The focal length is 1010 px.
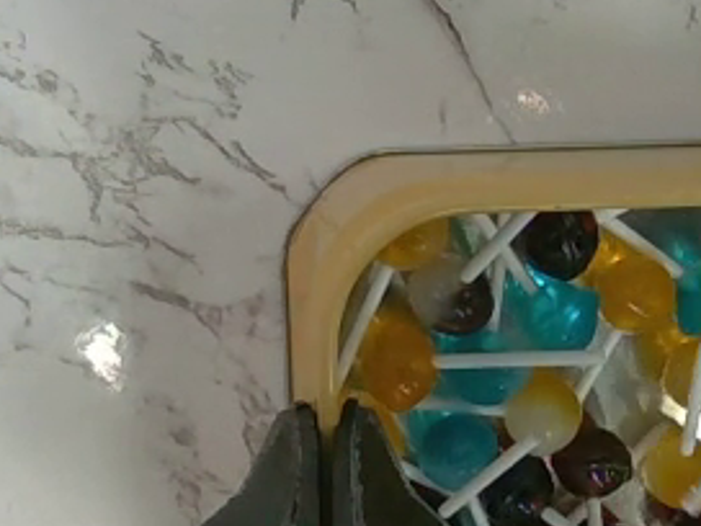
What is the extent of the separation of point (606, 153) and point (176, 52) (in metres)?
0.08

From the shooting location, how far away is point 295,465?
0.12 metres

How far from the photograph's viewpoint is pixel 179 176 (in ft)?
0.59

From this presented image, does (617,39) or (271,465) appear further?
(617,39)

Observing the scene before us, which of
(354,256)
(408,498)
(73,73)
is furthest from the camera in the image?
(73,73)

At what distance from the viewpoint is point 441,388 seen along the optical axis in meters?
0.18

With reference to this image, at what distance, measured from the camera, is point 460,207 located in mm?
137

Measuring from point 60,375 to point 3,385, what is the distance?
1.0cm

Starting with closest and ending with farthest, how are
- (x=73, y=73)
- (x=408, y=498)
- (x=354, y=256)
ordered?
1. (x=408, y=498)
2. (x=354, y=256)
3. (x=73, y=73)

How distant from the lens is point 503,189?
140 millimetres

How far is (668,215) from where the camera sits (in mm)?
190

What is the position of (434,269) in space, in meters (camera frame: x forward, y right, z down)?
(0.175, 0.014, 0.001)

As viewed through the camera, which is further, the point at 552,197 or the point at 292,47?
the point at 292,47

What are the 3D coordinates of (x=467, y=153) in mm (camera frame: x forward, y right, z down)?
(186, 21, -20)

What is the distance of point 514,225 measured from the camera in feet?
0.57

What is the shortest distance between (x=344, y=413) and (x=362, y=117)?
0.07 meters

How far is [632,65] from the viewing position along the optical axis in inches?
7.37

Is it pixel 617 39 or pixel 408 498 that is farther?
pixel 617 39

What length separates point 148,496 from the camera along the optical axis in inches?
7.55

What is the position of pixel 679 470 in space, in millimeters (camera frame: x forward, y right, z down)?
(192, 63, 40)

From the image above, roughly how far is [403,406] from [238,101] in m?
0.06

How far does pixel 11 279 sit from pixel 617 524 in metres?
0.12
